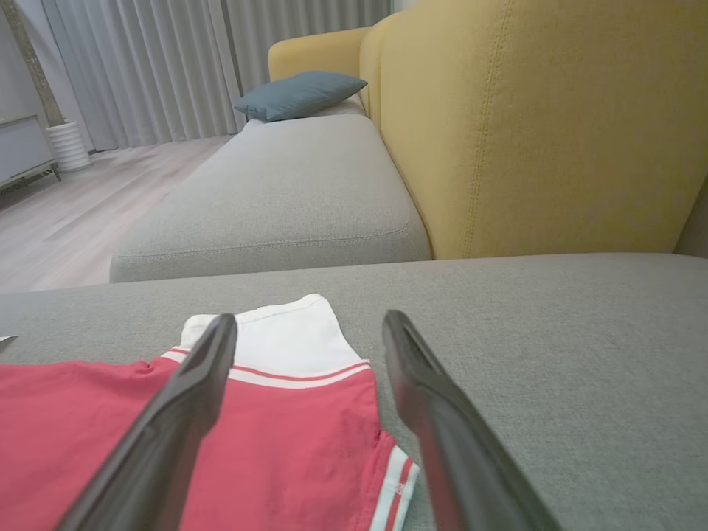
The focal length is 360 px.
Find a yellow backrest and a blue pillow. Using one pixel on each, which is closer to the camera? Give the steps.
Yellow backrest: pixel (555, 100), depth ≈ 38.4 cm
Blue pillow: pixel (290, 98), depth ≈ 149.9 cm
Comparison: 38.4 < 149.9
Answer: yellow backrest
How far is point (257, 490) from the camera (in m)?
0.191
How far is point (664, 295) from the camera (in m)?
0.302
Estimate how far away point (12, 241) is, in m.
1.777
